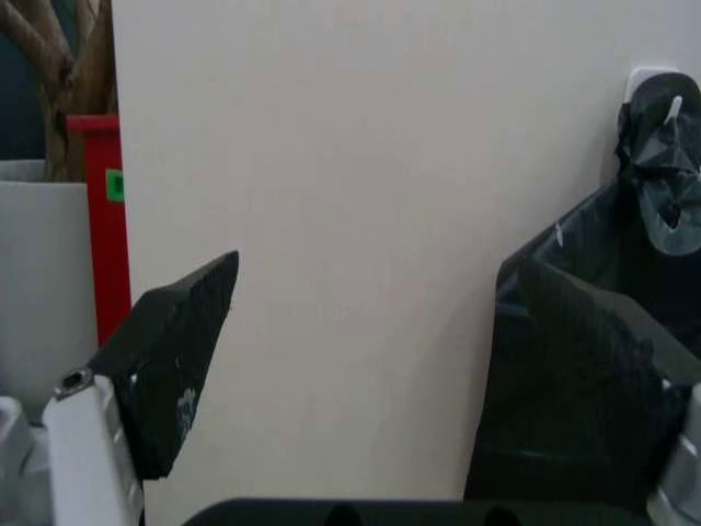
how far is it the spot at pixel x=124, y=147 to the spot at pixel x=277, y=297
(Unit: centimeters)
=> They're about 22.6 cm apart.
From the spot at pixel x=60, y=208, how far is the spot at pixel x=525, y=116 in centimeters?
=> roughly 75.0 cm
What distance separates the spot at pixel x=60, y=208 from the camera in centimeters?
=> It's 63.1 cm away.
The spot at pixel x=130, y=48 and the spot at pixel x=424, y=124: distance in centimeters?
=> ~33.8 cm
